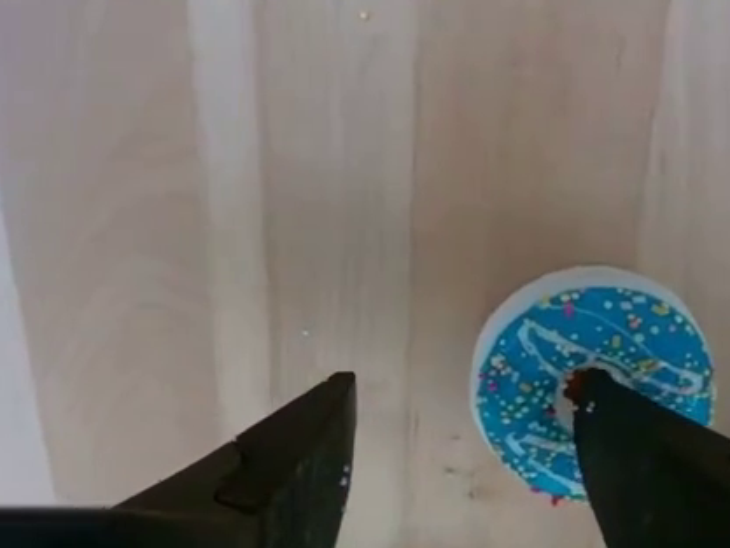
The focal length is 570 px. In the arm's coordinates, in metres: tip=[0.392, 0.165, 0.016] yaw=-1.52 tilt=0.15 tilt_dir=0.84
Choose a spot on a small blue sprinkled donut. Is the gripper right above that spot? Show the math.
Small blue sprinkled donut: at (638, 335)
Going straight down, the gripper lands at: (470, 391)
Error right in the picture ≈ 0.030 m
Error up in the picture ≈ 0.015 m
Picture right, in the arm's axes = (cos(yaw), sin(yaw)) = (cos(-1.52), sin(-1.52)) = (0.051, -0.999)
Picture up, in the arm's axes = (-sin(yaw), cos(yaw)) = (0.999, 0.051)
Move = error right · picture right + error up · picture up = 0.030 · (0.051, -0.999) + 0.015 · (0.999, 0.051) = (0.017, -0.029) m
New position = tip + move = (0.392, 0.165) + (0.017, -0.029) = (0.409, 0.136) m
Length of the move = √(0.017² + (-0.029)²) = 0.034 m
Lined up (within 0.02 m)? 0.034 ≥ 0.02, so no
